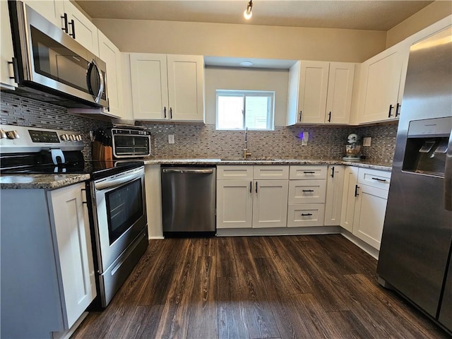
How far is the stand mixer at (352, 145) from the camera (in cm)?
258.2
